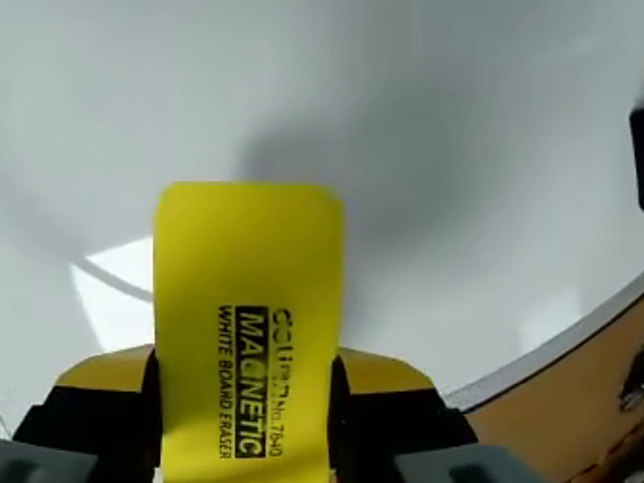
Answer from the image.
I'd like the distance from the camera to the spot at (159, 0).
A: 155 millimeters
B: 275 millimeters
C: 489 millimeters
A: 155 millimeters
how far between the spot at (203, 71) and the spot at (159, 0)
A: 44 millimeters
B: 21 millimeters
A: 44 millimeters
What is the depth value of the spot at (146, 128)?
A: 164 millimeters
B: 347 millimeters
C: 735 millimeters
A: 164 millimeters
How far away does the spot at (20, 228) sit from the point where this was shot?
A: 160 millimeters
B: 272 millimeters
A: 160 millimeters
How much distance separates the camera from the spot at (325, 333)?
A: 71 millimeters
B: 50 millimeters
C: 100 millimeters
C: 100 millimeters
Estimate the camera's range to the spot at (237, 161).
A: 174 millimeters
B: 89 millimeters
A: 174 millimeters
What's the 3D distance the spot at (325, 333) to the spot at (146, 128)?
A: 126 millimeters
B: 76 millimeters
A: 126 millimeters
